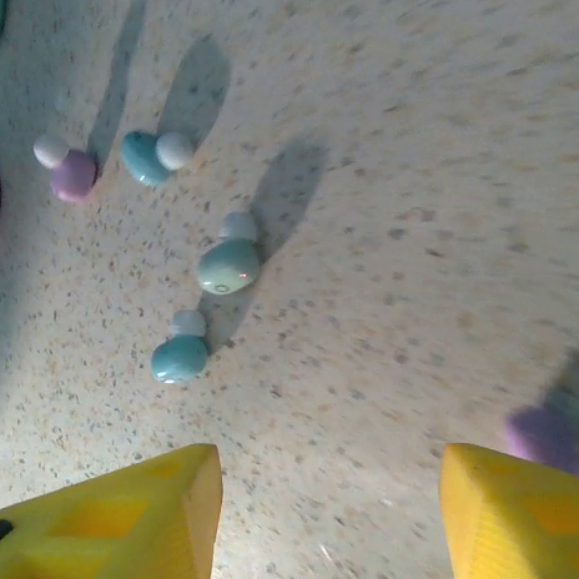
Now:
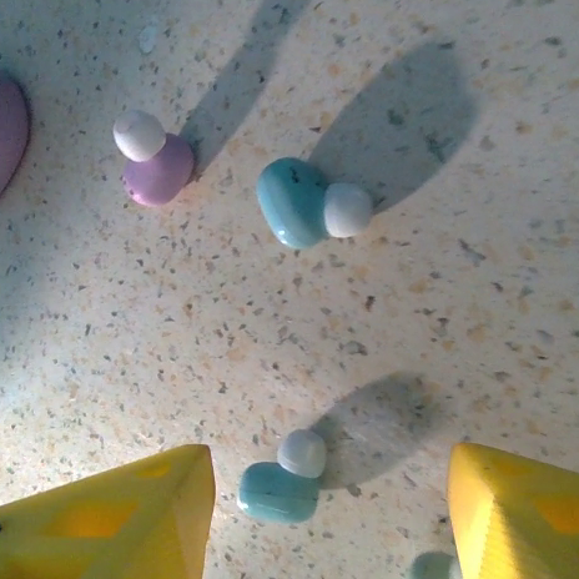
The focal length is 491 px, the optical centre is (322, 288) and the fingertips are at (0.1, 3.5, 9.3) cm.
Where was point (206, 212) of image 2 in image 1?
[109, 195]
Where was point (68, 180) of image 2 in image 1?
[28, 215]
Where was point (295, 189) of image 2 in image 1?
[137, 142]
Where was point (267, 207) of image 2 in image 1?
[127, 163]
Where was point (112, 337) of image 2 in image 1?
[71, 312]
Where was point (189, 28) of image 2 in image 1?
[79, 86]
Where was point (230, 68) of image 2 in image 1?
[105, 99]
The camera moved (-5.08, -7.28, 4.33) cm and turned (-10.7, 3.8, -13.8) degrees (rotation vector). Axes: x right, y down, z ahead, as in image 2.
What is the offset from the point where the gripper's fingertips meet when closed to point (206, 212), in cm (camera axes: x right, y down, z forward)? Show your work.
In image 1: (109, 195)
Lens distortion: small
With the camera's turn undone = (109, 195) rotated by (10.7, -3.8, 13.8) degrees = (97, 33)
Parallax in y = 33 - 212 = -179 px
Pixels from centre = 33 - 288 = -255 px
Depth = (focal length · move down - pixels from centre · move ahead) / parallax = (491 · (-7.28) - (-255) · 4.33) / (-179) = (-3574.48 - (-1104.15)) / (-179) = -2470.33 / (-179) = 13.8 cm
Right of the camera = (x - centre x) · depth / focal length = (206 - 322) · 13.8 / 491 = -3.3 cm
Down from the camera = (y - centre y) · depth / focal length = (212 - 288) · 13.8 / 491 = -2.1 cm
Offset = (right, down, depth) - fingertips = (-3.3, -2.1, 13.8) - (0.1, 3.5, 9.3) = (-3.4, -5.6, 4.5) cm
Between the fingers? no
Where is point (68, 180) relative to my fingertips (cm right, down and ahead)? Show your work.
In image 1: (28, 215)
Lens distortion: small
With the camera's turn undone = (28, 215) rotated by (10.7, -3.8, 13.8) degrees = (2, 31)
Parallax in y = 31 - 180 = -149 px
Pixels from centre = 31 - 288 = -257 px
Depth = (focal length · move down - pixels from centre · move ahead) / parallax = (491 · (-7.28) - (-257) · 4.33) / (-149) = (-3574.48 - (-1112.81)) / (-149) = -2461.67 / (-149) = 16.5 cm
Right of the camera ≈ -8.7 cm
Down from the camera ≈ -3.7 cm
Offset = (right, down, depth) - fingertips = (-8.7, -3.7, 16.5) - (0.1, 3.5, 9.3) = (-8.8, -7.2, 7.2) cm
Between the fingers? no
